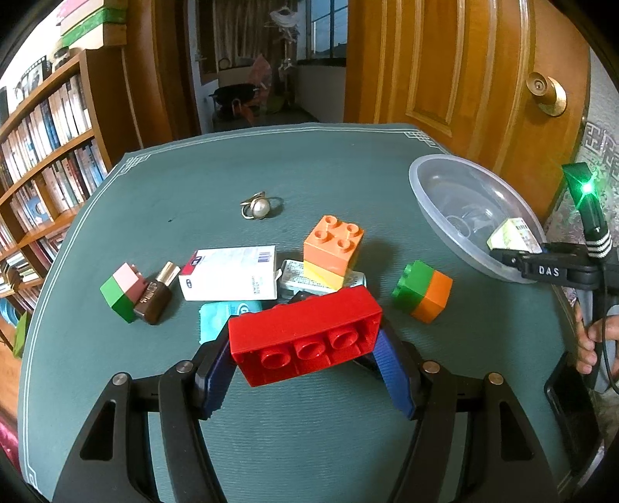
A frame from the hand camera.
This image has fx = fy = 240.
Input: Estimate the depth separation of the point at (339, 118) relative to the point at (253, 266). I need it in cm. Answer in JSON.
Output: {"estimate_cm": 207.4}
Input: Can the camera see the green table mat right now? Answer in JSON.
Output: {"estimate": true}
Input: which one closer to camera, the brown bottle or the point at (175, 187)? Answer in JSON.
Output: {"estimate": "brown bottle"}
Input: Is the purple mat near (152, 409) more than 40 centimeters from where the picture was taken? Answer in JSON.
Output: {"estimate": null}
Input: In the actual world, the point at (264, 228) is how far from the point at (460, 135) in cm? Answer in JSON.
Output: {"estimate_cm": 49.2}
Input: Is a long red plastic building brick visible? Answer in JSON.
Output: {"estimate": true}
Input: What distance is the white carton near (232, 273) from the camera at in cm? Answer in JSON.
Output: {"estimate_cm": 16.6}
